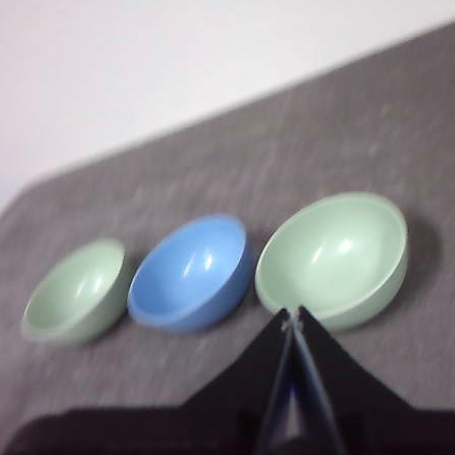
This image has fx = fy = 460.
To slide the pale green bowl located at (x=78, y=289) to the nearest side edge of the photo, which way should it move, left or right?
left

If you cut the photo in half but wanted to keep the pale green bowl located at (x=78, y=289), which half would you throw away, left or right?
right

